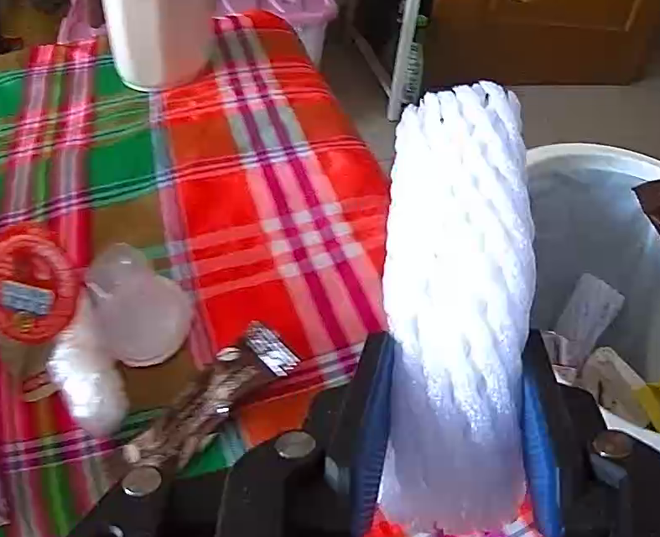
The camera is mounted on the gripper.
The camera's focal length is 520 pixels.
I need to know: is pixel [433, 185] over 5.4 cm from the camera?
yep

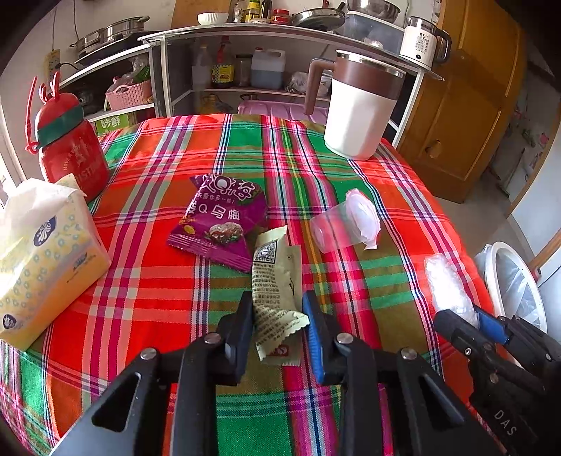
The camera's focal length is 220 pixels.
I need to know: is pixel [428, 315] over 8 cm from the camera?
yep

